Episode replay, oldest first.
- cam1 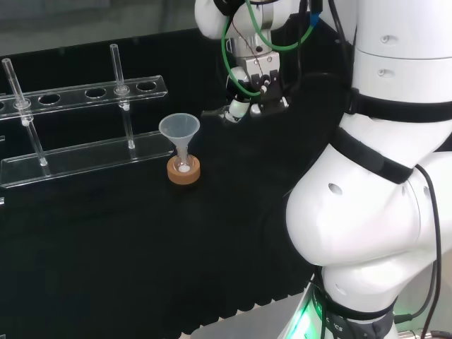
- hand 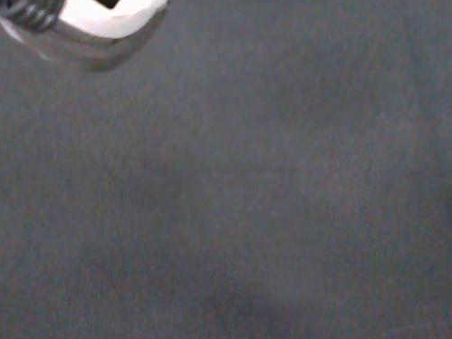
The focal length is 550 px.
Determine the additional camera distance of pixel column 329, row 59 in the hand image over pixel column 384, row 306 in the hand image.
0.055 metres

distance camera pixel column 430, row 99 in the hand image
0.240 metres

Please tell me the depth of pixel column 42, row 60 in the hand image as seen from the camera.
0.241 metres

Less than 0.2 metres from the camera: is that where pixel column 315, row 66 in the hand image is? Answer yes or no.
no

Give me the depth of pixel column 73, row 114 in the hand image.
0.228 metres

